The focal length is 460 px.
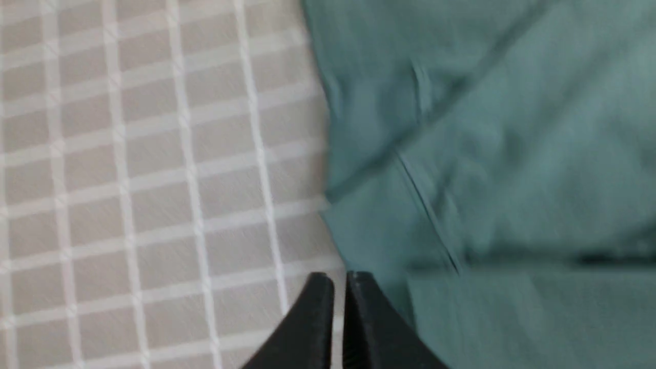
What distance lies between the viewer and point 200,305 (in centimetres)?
29.0

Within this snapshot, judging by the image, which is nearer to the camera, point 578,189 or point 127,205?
point 578,189

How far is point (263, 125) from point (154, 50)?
96 mm

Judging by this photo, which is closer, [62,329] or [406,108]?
[406,108]

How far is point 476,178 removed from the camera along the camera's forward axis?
267 mm

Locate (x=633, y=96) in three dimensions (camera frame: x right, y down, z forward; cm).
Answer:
(16.7, -5.2, 25.6)

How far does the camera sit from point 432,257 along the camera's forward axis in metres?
0.267

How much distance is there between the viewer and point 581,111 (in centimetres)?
26.0

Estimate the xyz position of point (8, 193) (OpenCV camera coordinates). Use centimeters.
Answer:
(-22.2, 0.2, 32.0)

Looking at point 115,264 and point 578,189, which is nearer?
point 578,189

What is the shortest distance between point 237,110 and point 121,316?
0.152 m

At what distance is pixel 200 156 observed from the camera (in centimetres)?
29.9

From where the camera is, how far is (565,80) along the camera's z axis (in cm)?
26.3

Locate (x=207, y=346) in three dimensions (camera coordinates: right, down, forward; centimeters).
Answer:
(-7.6, 9.7, 28.7)

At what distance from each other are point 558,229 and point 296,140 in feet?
0.524

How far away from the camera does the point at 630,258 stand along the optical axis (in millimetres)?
250

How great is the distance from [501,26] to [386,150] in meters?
0.099

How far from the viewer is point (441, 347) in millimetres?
263

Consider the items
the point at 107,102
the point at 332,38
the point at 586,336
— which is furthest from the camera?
the point at 107,102

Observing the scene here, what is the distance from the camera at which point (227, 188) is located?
11.56 inches

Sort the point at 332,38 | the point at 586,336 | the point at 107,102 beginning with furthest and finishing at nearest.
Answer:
1. the point at 107,102
2. the point at 332,38
3. the point at 586,336

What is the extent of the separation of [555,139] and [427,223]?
3.36 inches

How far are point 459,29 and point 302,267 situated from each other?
17.2 centimetres
